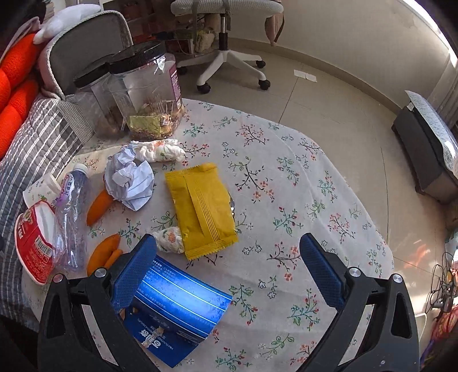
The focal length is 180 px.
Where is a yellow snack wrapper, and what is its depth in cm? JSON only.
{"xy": [201, 198], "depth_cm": 20.1}
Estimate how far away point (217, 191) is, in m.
0.214
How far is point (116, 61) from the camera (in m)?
0.154
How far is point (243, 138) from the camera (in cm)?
28.6
